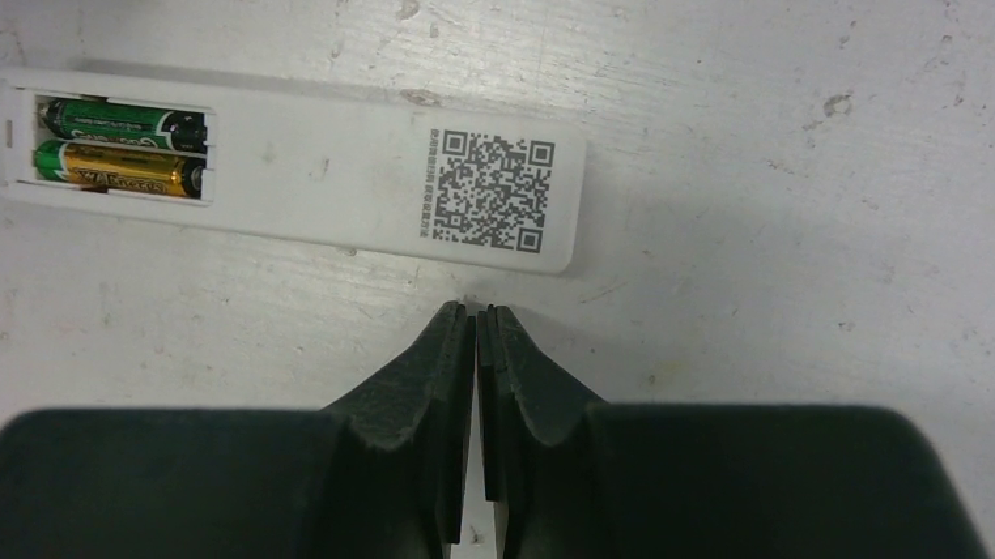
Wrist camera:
Input: I'd like to know the distance between the yellow-gold battery at 114,167 and the green battery at 84,120. Answer in a sentence.
Output: The green battery at 84,120 lies at a distance from the yellow-gold battery at 114,167 of about 14 mm.
Input: Any idea how wide the QR code label is? Answer in a sentence.
Output: To grasp the QR code label, the gripper must open about 28 mm.
Input: please estimate depth for the yellow-gold battery at 114,167
Answer in a sentence.
Output: The photo places the yellow-gold battery at 114,167 at a depth of 141 mm.
Input: Give me the range from the camera to the green battery at 84,120. Answer in a sentence.
Output: Relative to the camera, the green battery at 84,120 sits at a depth of 140 mm.
